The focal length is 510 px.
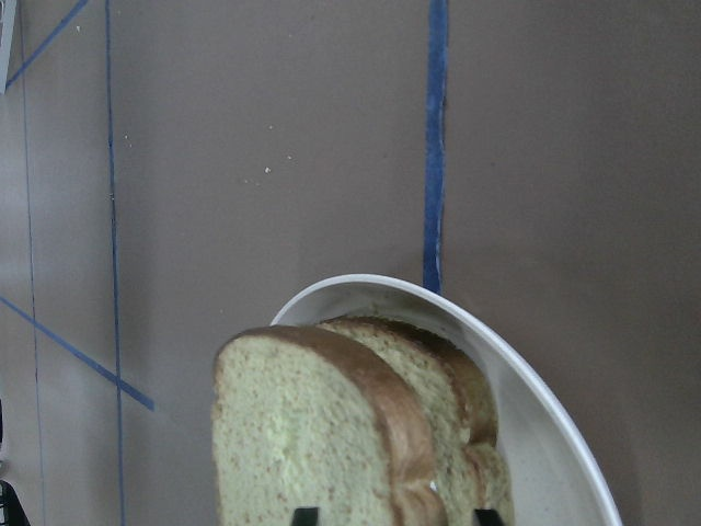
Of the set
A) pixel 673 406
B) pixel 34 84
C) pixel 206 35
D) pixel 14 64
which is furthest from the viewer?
pixel 14 64

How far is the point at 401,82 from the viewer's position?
0.724ft

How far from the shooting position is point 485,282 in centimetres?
19.4

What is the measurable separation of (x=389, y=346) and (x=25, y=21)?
2.840 ft

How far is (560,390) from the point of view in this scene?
175 mm

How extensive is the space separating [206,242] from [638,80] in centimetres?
28.7

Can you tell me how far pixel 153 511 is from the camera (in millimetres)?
464

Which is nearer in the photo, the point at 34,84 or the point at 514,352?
the point at 514,352

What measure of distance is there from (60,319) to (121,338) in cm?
24.5

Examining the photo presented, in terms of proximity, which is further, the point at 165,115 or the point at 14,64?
the point at 14,64

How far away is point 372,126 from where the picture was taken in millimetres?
235

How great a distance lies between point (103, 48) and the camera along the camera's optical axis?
1.660 ft

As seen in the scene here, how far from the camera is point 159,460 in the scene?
45.0 centimetres

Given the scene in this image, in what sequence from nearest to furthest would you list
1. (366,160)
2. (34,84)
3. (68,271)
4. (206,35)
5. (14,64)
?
(366,160) → (206,35) → (68,271) → (34,84) → (14,64)

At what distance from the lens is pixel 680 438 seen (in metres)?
0.15

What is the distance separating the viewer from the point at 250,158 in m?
0.31

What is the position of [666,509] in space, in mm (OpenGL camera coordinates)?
(95, -75, -152)

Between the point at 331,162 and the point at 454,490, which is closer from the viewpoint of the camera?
the point at 454,490

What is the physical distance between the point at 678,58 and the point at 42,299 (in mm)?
853

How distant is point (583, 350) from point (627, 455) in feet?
0.11

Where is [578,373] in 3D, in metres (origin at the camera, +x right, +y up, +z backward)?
(0.076, -0.037, -0.170)

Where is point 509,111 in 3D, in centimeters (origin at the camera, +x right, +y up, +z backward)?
(5.7, 5.5, -18.4)

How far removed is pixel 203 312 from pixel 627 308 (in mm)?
291
